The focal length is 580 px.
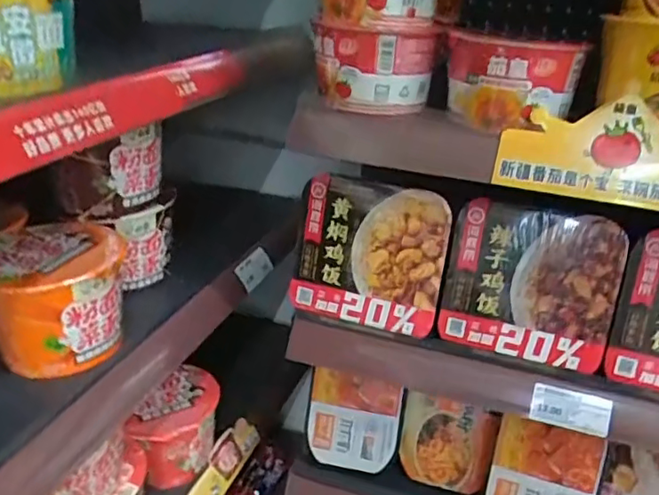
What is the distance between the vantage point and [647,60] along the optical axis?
44.5cm

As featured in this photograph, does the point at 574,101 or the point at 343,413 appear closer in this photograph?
the point at 574,101

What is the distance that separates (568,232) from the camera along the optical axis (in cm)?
56.8

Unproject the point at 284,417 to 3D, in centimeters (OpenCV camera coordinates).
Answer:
(-9.9, 37.7, 130.3)

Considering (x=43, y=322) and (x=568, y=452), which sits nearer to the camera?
(x=43, y=322)

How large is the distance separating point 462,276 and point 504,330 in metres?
0.073

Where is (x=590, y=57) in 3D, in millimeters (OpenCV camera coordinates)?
(219, -159, 478)

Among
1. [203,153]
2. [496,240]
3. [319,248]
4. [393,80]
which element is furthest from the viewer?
[203,153]

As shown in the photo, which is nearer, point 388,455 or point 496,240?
point 496,240

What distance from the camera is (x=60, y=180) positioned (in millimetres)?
647

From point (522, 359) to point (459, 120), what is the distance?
0.269 meters

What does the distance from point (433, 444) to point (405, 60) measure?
0.513m

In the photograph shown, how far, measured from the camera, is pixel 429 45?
1.783 ft

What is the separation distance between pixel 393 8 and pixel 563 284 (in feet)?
1.052

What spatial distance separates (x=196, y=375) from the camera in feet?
2.891

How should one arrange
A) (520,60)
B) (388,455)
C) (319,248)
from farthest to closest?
(388,455), (319,248), (520,60)

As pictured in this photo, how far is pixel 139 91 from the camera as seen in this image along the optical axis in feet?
1.831

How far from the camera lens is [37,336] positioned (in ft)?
1.870

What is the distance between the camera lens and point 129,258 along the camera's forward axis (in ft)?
2.352

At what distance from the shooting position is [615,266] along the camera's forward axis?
572 mm

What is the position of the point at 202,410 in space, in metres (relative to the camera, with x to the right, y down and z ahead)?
(-0.173, 0.224, 0.815)

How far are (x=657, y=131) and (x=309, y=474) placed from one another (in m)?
0.617

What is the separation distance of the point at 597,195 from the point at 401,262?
22.8cm
